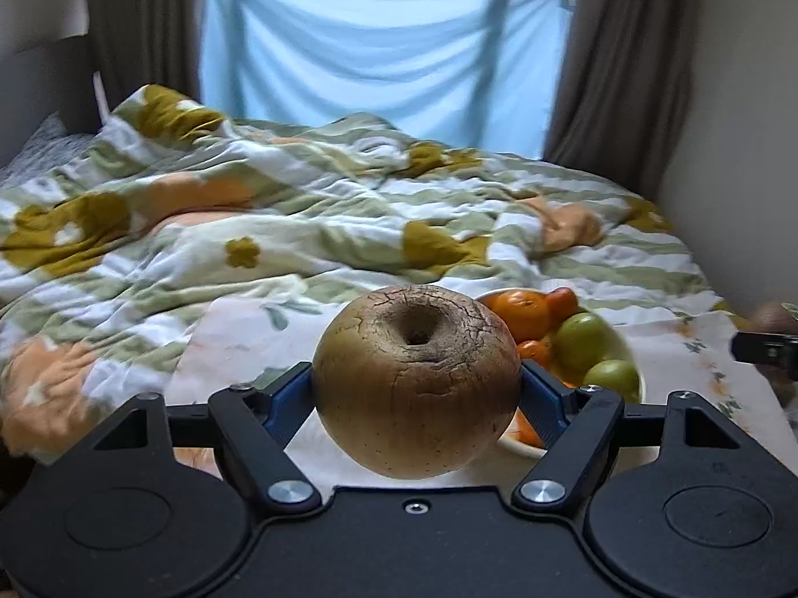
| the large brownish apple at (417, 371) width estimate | 6.3 centimeters |
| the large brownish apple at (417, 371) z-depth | 11.3 centimeters |
